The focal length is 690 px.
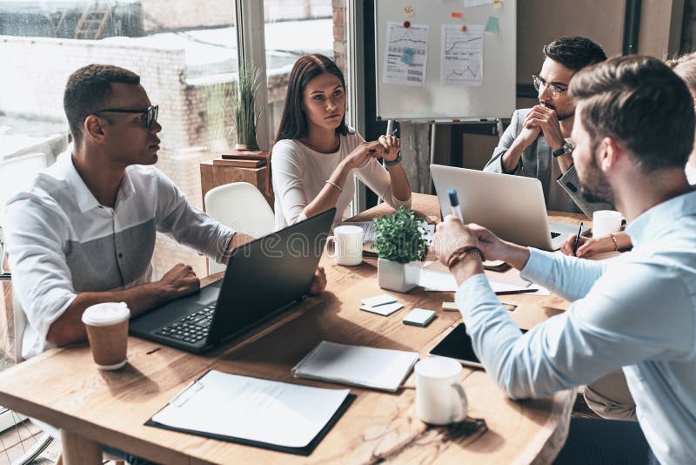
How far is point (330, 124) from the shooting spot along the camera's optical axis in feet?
8.42

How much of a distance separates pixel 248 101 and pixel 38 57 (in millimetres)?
1007

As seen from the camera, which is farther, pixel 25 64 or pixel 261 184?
pixel 261 184

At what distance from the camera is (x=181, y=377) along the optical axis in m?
1.32

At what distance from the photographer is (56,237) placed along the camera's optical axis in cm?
166

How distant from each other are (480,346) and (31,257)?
39.4 inches

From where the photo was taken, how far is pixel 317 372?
1.33 metres

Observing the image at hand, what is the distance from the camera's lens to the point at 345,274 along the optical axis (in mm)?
1896

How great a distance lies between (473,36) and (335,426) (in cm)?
299

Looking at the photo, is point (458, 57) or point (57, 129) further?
point (458, 57)

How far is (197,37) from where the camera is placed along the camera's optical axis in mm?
3221

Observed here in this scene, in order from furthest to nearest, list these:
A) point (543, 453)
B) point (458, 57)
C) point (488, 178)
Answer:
point (458, 57) > point (488, 178) > point (543, 453)

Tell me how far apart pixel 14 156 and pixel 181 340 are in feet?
4.69

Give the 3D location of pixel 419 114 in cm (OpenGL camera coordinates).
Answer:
(40, 65, -384)

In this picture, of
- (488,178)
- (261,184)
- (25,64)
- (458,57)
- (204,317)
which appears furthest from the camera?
(458,57)

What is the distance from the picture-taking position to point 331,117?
8.39 ft

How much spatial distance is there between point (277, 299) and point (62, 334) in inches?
18.0

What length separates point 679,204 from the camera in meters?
1.15

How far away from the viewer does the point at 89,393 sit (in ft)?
4.17

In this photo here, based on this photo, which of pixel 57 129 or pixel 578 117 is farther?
pixel 57 129

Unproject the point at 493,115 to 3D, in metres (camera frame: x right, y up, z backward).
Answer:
(0.80, 0.64, -3.81)

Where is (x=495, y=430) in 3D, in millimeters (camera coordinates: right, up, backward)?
(241, -323, -1134)

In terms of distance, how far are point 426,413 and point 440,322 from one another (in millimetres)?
433
